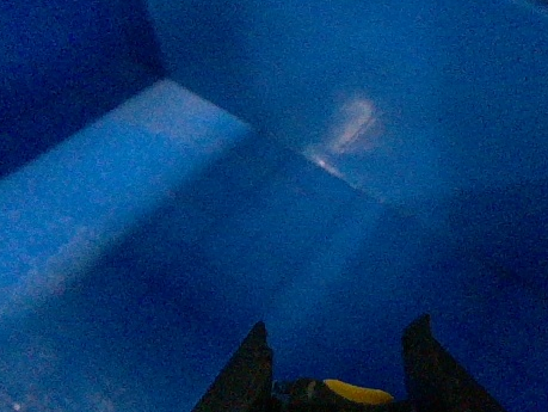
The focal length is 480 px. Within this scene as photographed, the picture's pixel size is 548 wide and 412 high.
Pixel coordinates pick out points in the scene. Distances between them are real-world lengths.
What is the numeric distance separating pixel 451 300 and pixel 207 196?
0.187 m

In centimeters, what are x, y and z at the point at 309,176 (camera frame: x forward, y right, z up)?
(37.5, 2.8, 2.3)

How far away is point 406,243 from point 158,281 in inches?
6.83

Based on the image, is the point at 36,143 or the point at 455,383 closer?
the point at 455,383

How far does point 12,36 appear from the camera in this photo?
1.155 ft

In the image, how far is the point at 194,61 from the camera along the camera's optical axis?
1.306ft

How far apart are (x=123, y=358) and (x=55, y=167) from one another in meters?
0.164

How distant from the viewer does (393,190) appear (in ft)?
1.129

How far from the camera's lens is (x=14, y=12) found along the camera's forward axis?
1.129 ft

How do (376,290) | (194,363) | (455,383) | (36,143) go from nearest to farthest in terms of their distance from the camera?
(455,383)
(194,363)
(376,290)
(36,143)

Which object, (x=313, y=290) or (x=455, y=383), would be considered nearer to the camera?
(x=455, y=383)

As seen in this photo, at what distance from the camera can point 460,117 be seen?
28.0cm

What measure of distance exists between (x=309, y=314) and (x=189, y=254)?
3.55 inches

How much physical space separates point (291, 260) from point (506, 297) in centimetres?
14.6

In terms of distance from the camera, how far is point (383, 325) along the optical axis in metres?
0.297

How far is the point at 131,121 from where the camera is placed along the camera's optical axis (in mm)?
401

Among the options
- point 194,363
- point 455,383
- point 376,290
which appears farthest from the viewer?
point 376,290

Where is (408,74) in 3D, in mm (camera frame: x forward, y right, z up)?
(286, 81, 78)

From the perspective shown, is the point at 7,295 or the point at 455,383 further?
the point at 7,295

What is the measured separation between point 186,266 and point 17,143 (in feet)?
0.564

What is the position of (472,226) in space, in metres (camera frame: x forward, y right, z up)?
(0.317, 0.134, -0.014)

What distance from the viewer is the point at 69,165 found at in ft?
1.197

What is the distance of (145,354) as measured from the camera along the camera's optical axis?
0.276 meters
